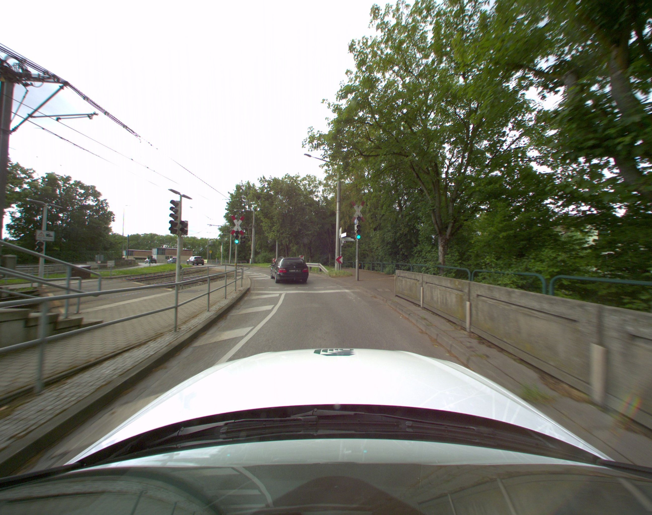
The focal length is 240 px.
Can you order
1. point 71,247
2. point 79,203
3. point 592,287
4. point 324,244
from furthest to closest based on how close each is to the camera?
point 324,244 → point 79,203 → point 71,247 → point 592,287

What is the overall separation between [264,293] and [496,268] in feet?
27.1

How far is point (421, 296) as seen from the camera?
646 cm

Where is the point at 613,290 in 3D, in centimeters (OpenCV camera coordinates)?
(639, 76, 550)

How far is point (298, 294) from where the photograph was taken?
9.65 meters

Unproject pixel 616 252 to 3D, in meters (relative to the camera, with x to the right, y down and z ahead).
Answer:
(6.47, -0.07, 5.52)

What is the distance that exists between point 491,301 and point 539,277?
14.4 ft

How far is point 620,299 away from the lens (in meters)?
4.45

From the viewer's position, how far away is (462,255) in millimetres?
12801

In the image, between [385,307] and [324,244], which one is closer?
[385,307]

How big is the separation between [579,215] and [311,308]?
9672 mm

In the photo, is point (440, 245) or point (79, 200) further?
point (79, 200)

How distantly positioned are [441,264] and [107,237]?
139 ft

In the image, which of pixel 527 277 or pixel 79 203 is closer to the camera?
pixel 527 277

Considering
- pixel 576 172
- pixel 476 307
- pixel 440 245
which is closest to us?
pixel 476 307

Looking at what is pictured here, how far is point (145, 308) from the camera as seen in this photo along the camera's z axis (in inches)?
262

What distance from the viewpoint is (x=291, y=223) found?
28368 millimetres

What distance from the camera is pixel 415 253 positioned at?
1651 cm

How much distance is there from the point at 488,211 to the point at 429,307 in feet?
16.3

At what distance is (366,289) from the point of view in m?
10.3

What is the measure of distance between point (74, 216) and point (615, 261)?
3915 cm

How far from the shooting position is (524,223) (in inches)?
303

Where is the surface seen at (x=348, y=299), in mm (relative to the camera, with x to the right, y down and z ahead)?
(636, 1514, 8690)
